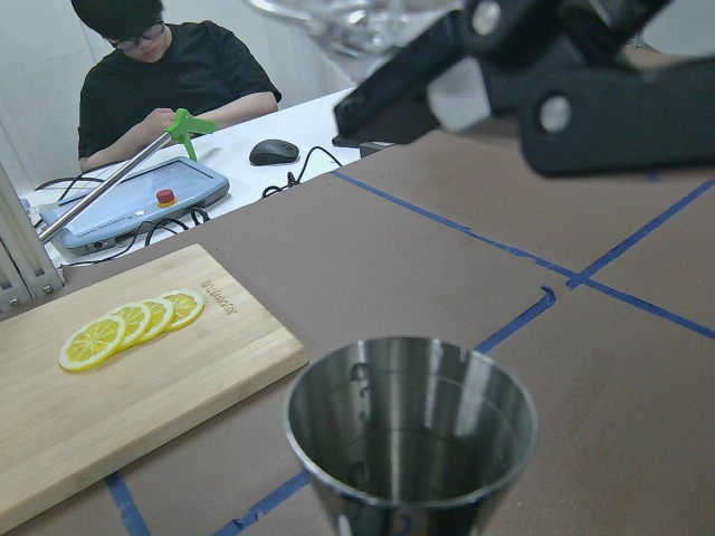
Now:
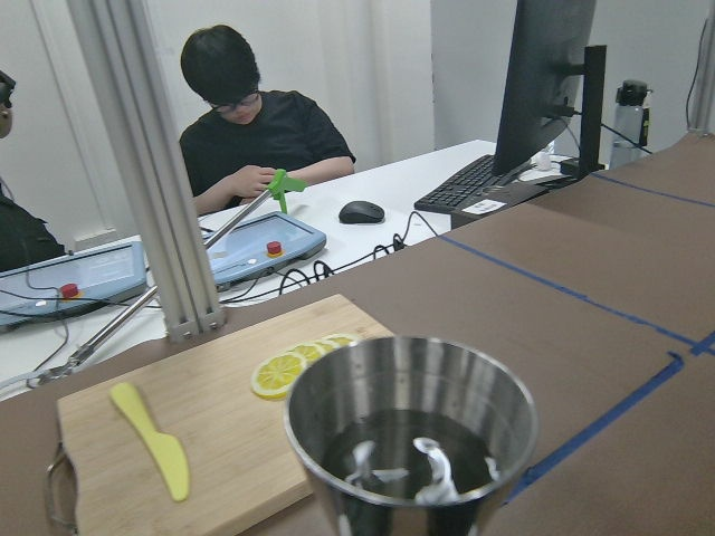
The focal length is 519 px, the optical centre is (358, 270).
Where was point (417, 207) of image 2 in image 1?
[334, 143]
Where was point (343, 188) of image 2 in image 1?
[261, 127]
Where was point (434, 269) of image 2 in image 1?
[313, 209]
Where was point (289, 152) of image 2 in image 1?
[204, 90]
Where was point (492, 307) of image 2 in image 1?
[364, 248]
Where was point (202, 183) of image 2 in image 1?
[114, 131]
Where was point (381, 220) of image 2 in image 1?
[295, 160]
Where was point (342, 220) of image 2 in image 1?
[253, 162]
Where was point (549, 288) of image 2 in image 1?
[432, 222]
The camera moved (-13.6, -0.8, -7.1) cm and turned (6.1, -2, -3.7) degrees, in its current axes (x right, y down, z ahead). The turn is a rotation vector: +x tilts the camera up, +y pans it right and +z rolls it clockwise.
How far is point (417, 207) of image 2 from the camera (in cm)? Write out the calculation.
In image 1: (334, 143)
Lens distortion: small
Without the rotation = (334, 143) rotated by (-6.1, 2, 3.7) degrees = (359, 200)
Parallax in x = 359 - 417 = -58 px
Pixels from centre = 359 - 358 = 1 px
Depth = (focal length × move right - pixels from centre × move ahead) / parallax = (519 × (-13.6) - 1 × (-7.1)) / (-58) = (-7058.4 - (-7.1)) / (-58) = -7051.3 / (-58) = 121.6 cm
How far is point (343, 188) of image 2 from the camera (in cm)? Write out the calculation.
In image 1: (261, 127)
Lens distortion: small
Without the rotation = (261, 127) rotated by (-6.1, 2, 3.7) degrees = (289, 180)
Parallax in x = 289 - 343 = -54 px
Pixels from centre = 289 - 358 = -69 px
Depth = (focal length × move right - pixels from centre × move ahead) / parallax = (519 × (-13.6) - (-69) × (-7.1)) / (-54) = (-7058.4 - 489.9) / (-54) = -7548.3 / (-54) = 139.8 cm
